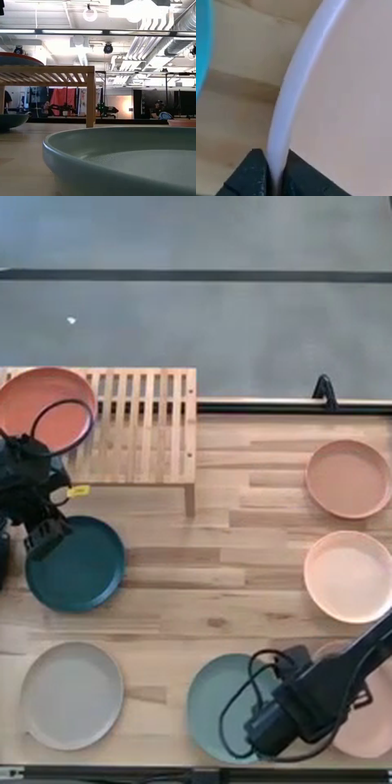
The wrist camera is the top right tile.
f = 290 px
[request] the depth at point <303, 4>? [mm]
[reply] 166mm
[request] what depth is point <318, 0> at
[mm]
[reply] 168mm
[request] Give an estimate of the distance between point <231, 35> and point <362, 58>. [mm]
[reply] 73mm
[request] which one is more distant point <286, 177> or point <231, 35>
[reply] point <231, 35>
